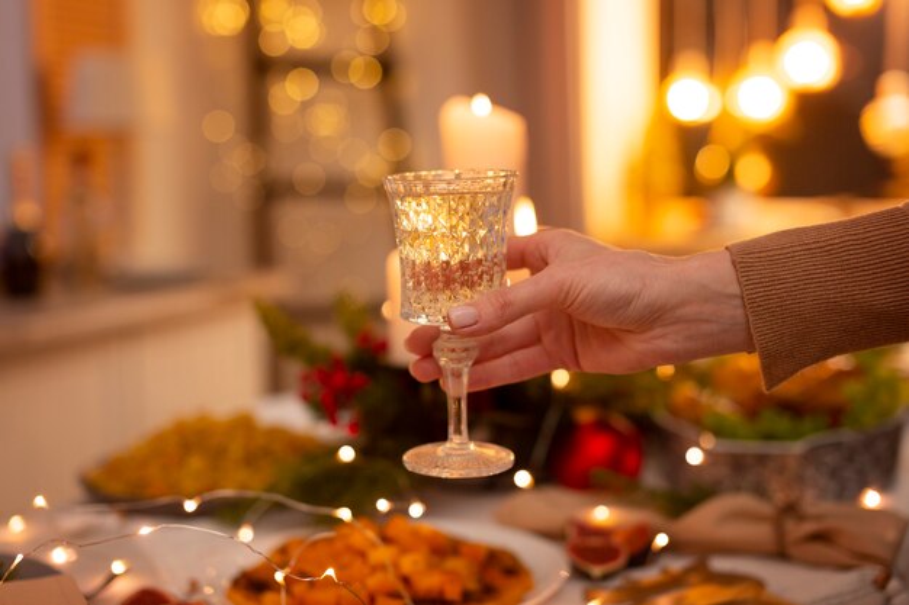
Before I do anything, I need to know how wide the goblet located at [446, 280] is. (Unit: feet) -> 0.2
Does a 0.14 ft opening suffice to grasp the red ornament ball located at [598, 449] across its width? Write 1 for yes and 0 for no. -> 0
What's the depth of the white candle located at [394, 314] in this frame? (Unit: feet) -> 4.4
What's the real length of the goblet located at [446, 280], longest dimension? (Unit: feet) -> 0.6
